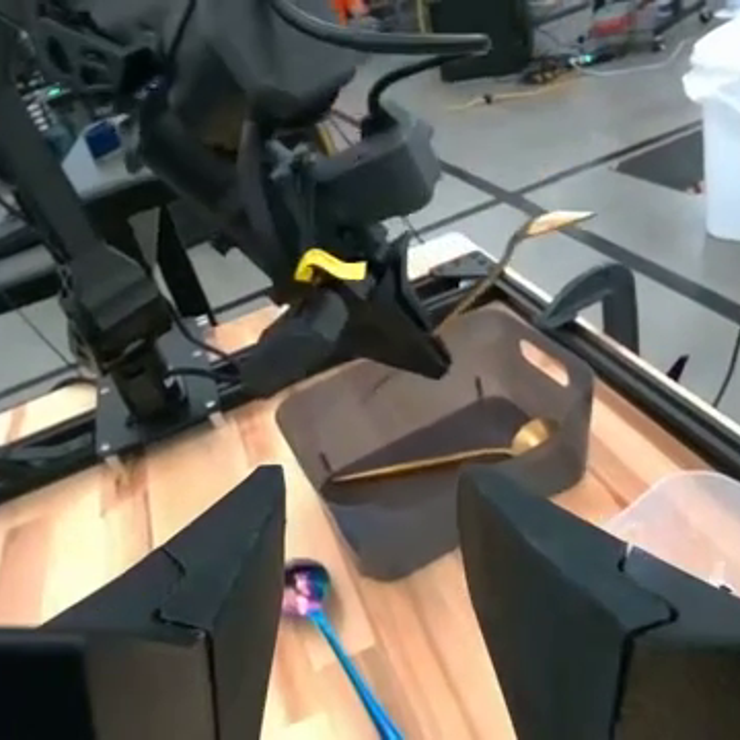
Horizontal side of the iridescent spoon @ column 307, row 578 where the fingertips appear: right
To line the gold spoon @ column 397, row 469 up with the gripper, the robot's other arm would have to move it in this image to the left.
